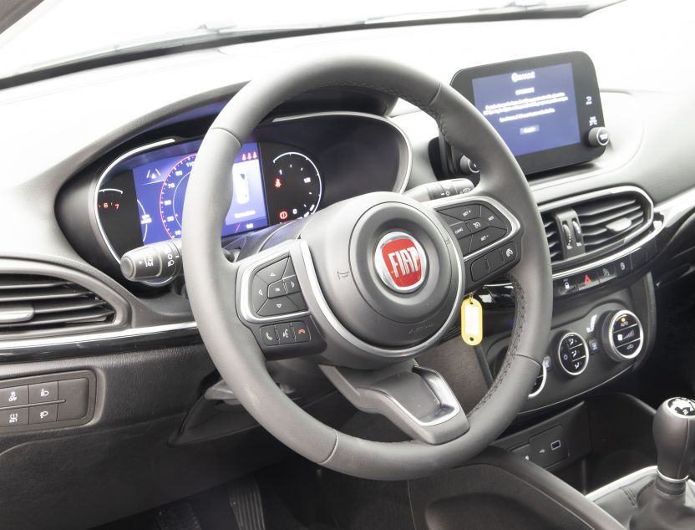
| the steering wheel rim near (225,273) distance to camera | 106.8 cm |
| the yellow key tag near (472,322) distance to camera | 119.0 cm |
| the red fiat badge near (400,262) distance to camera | 109.4 cm |
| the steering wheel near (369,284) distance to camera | 107.5 cm |
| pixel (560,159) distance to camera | 159.0 cm |
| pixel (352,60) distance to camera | 112.5 cm |
